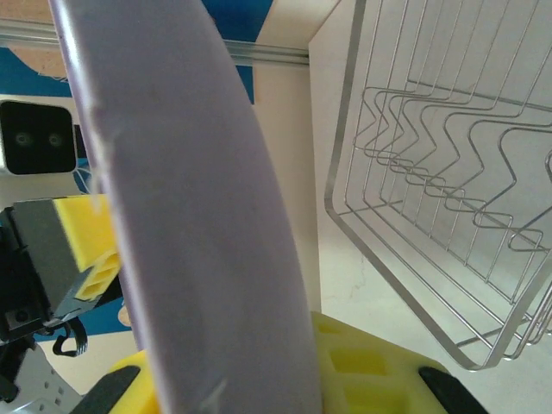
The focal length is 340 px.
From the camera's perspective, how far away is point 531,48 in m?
0.306

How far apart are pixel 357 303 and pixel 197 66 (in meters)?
0.638

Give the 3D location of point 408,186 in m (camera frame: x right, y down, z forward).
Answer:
(0.191, -0.029, 0.482)

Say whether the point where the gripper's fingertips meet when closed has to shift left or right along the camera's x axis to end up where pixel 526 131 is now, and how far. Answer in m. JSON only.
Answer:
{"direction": "right", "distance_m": 0.235}

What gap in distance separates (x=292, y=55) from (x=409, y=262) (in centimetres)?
61.0

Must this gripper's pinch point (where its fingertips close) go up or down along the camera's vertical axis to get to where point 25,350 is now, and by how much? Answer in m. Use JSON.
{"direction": "down", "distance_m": 0.090}

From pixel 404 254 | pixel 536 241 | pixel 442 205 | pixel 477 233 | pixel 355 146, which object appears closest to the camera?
pixel 536 241

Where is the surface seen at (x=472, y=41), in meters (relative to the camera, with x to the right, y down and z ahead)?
(0.214, -0.178, 0.362)

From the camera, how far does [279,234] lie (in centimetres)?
6.7

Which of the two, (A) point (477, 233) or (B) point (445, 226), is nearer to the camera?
(A) point (477, 233)

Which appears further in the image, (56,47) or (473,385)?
(56,47)

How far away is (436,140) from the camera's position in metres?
0.424

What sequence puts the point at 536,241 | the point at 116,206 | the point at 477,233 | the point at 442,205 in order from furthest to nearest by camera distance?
the point at 442,205 > the point at 477,233 > the point at 536,241 > the point at 116,206

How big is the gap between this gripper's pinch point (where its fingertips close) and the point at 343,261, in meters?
0.618

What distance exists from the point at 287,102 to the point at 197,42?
33.12 inches

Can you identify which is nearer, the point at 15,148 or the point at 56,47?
the point at 15,148

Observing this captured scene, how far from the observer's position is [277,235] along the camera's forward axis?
0.067 m

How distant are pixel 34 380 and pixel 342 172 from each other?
1.855ft

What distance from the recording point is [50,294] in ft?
0.529

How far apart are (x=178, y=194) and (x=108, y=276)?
0.131 meters

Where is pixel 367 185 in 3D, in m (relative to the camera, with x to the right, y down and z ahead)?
(0.164, -0.037, 0.594)

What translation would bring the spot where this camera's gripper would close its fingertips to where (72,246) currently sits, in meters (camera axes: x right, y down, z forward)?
(-0.089, -0.017, 0.052)

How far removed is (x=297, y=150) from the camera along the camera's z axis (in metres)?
0.876

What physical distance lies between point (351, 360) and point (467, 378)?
430mm

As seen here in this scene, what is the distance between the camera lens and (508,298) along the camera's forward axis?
0.341 m

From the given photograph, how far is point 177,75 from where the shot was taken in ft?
0.209

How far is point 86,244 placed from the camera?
14.6cm
